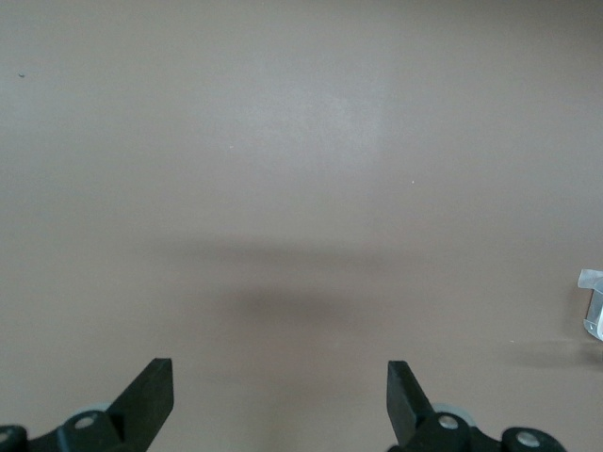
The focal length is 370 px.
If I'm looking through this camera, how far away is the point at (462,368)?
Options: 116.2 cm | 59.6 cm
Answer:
59.6 cm
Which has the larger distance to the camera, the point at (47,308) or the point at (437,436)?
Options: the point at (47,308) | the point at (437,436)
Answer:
the point at (47,308)
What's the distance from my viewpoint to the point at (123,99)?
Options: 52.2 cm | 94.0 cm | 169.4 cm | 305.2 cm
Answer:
52.2 cm
